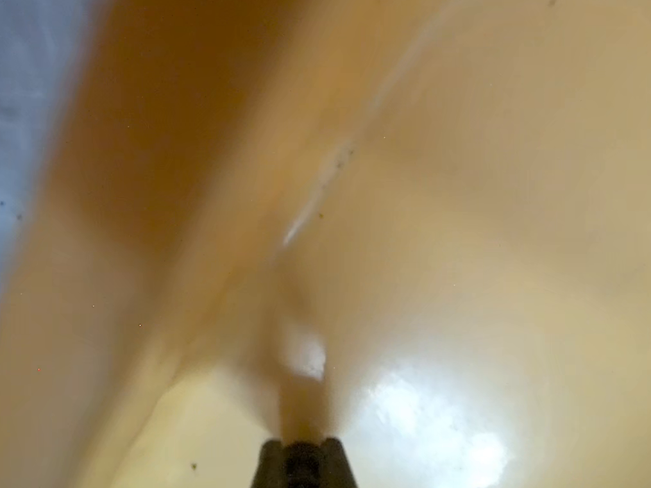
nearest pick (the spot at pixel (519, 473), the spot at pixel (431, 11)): The spot at pixel (431, 11).
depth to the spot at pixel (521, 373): 9.7 cm.
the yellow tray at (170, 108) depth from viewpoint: 7.7 cm.
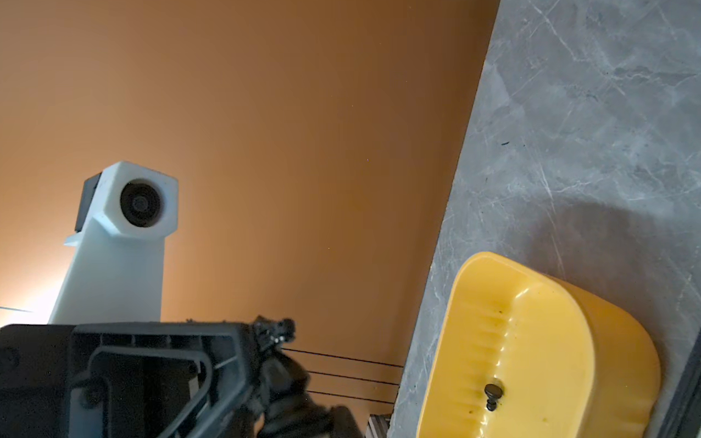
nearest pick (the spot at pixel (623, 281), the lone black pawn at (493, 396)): The spot at pixel (623, 281).
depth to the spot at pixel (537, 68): 44.3 cm.
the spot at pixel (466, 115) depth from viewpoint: 62.6 cm.
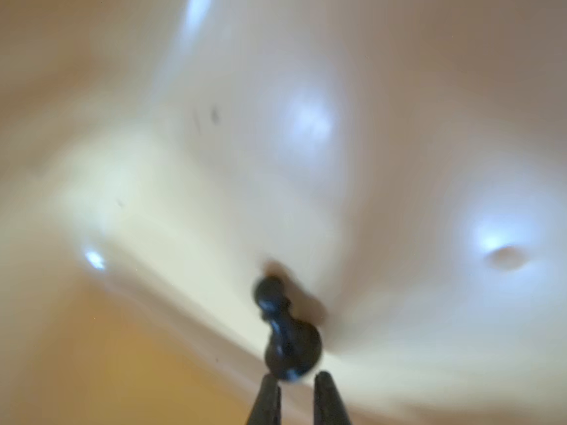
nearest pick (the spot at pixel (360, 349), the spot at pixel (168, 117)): The spot at pixel (168, 117).
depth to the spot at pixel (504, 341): 7.6 cm.
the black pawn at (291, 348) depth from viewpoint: 9.8 cm.
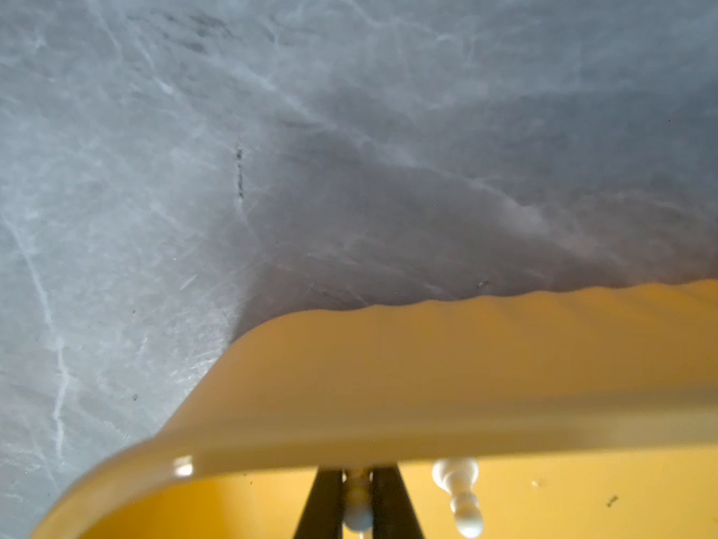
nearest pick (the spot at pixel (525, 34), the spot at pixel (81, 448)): The spot at pixel (525, 34).
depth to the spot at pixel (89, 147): 10.0 cm.
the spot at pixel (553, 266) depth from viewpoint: 10.9 cm.
